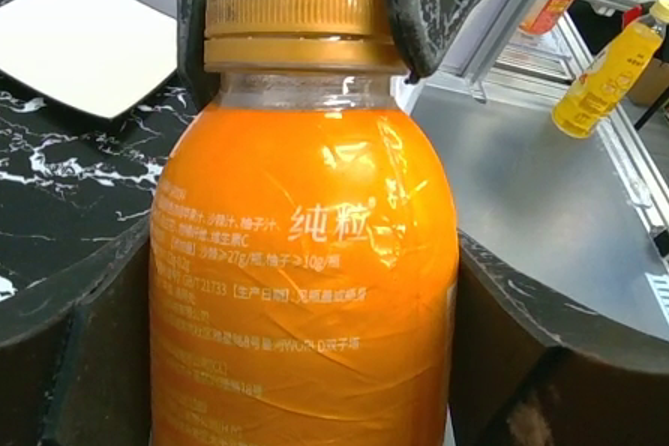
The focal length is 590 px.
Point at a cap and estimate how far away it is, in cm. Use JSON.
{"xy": [276, 12], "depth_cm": 10.0}
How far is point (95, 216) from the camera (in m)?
0.552
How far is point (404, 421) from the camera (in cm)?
10.6
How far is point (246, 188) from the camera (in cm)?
9.7
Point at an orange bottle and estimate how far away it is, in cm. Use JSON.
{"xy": [546, 15], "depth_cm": 103.2}
